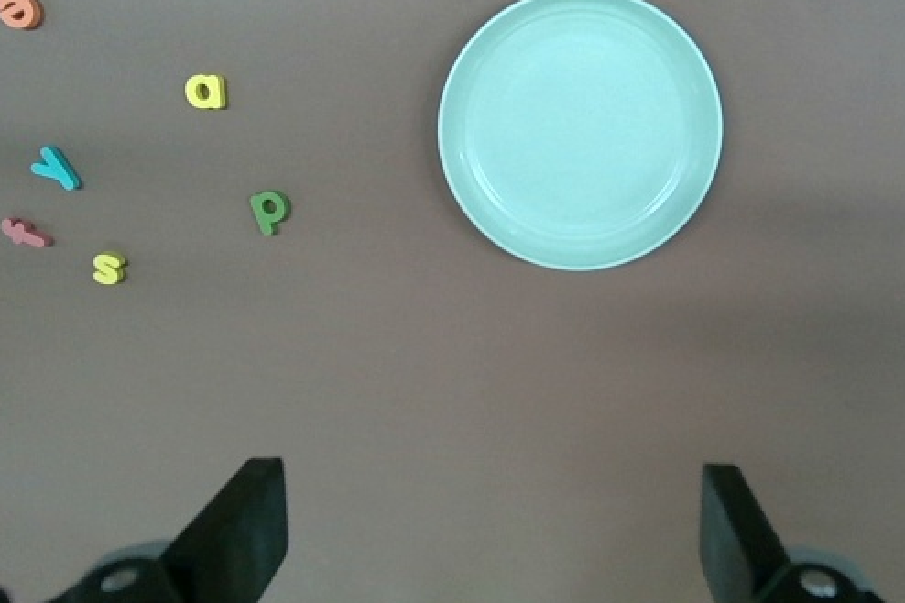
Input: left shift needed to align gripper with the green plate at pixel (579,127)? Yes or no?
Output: no
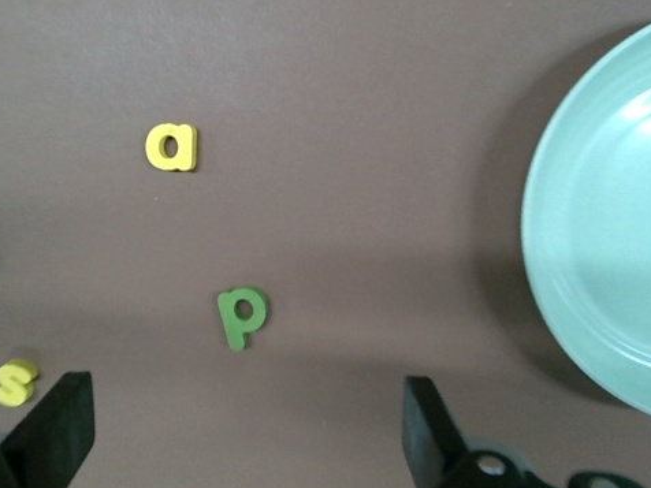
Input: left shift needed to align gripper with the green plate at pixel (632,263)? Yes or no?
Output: no
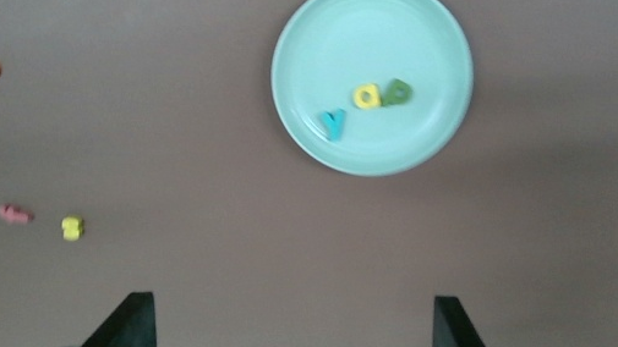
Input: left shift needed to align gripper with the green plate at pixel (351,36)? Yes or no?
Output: no
